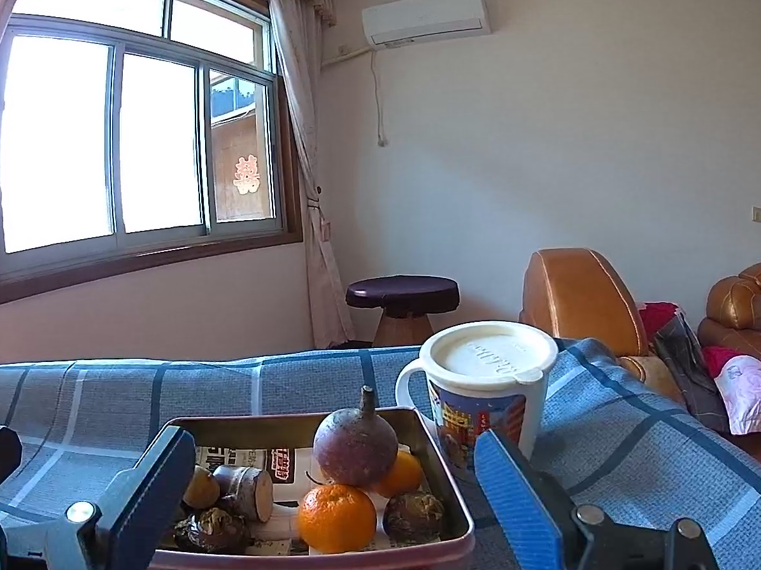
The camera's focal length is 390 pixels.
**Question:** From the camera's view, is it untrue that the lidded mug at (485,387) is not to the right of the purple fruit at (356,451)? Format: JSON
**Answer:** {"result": "yes"}

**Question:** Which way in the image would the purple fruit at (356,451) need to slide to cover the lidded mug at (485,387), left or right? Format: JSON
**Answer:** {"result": "right"}

